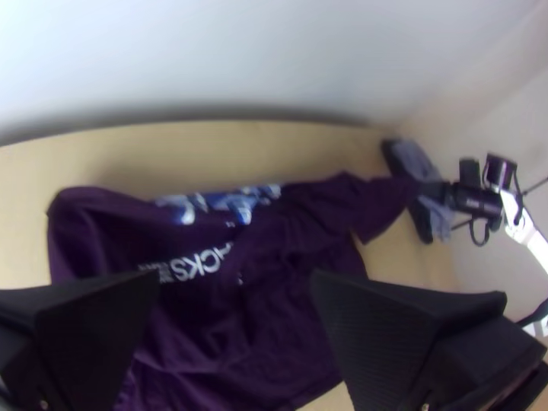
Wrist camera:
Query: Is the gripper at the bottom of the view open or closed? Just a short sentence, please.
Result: The gripper is open.
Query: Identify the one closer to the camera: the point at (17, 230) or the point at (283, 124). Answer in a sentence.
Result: Looking at the point at (17, 230) and the point at (283, 124), what sits nearer the lens is the point at (17, 230).
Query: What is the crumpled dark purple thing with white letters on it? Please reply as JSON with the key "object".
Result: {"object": "shirt"}
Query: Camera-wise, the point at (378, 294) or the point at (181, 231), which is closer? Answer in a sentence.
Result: Between the point at (181, 231) and the point at (378, 294), the nearer to the camera turns out to be the point at (378, 294).
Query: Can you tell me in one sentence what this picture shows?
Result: A robot's wrist camera looks down at a crumpled dark purple garment with white lettering on a pale wooden surface, with part of another robotic arm at the right.
